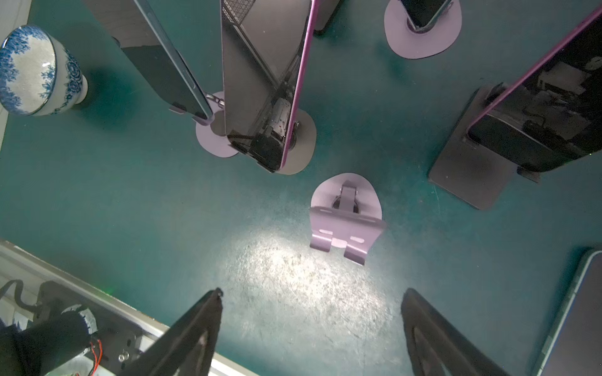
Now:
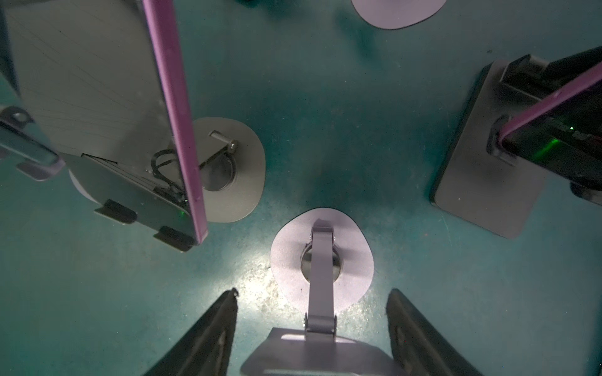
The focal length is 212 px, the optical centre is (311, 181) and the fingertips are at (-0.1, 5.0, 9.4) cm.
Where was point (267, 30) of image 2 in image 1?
[328, 55]
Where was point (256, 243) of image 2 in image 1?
[303, 191]
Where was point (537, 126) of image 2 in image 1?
[485, 121]
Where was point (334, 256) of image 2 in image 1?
[354, 205]
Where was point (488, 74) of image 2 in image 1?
[477, 94]
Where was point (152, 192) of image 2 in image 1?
[266, 134]
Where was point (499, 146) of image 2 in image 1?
[467, 135]
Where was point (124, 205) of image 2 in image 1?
[242, 144]
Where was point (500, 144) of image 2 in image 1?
[467, 135]
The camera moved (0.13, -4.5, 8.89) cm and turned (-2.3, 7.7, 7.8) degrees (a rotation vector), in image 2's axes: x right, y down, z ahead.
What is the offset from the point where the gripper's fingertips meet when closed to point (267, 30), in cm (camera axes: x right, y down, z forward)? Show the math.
Same point in image 1: (328, 55)
Lens distortion: small, but non-square pixels can throw off triangulation
Depth by eye ≈ 17.4 cm
Right of the camera ≈ -3.6 cm
Down from the camera ≈ -11.7 cm
Offset = (right, down, depth) − fingertips = (-3.6, -11.7, 17.4) − (-0.1, 5.0, 9.4) = (-3.5, -16.7, 8.0) cm
Is that point where the fingertips would close? no
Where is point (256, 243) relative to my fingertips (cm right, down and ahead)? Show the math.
Same point in image 1: (303, 191)
Lens distortion: small
Without the rotation = (303, 191) rotated by (2.3, -7.7, -7.8) degrees = (275, 186)
Shift in y = 186 − 243 = -57 px
Pixels from centre = 186 − 181 = 5 px
Depth = (focal length × move down − pixels from centre × move ahead) / shift = (212 × (-4.5) − 5 × 8.89) / (-57) = (-954 − 44.45) / (-57) = -998.45 / (-57) = 17.5 cm
Right of the camera ≈ -4.5 cm
Down from the camera ≈ 4.8 cm
Offset = (right, down, depth) − fingertips = (-4.5, 4.8, 17.5) − (-0.1, 5.0, 9.4) = (-4.4, -0.2, 8.1) cm
Is that point where the fingertips would close? no
